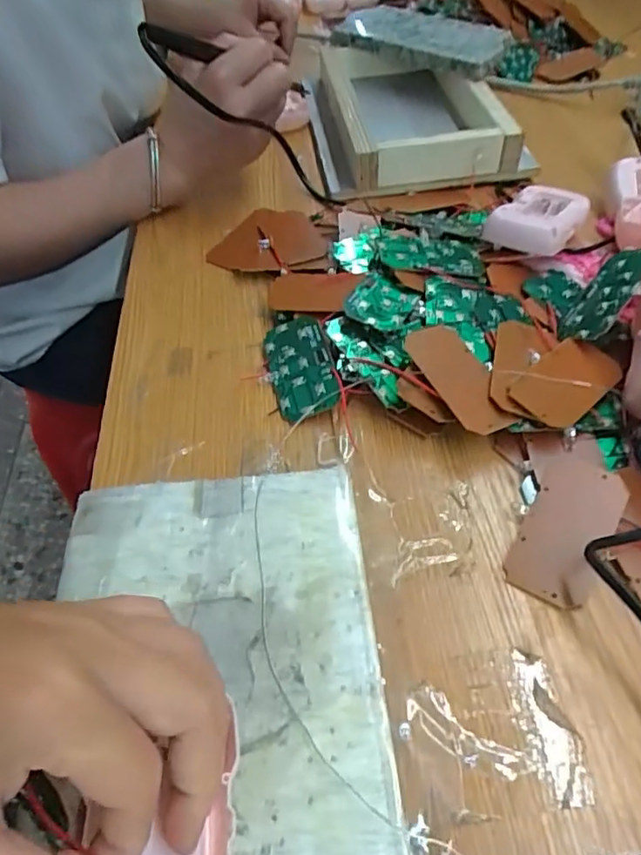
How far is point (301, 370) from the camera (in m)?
0.34
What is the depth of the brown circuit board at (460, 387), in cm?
31.0
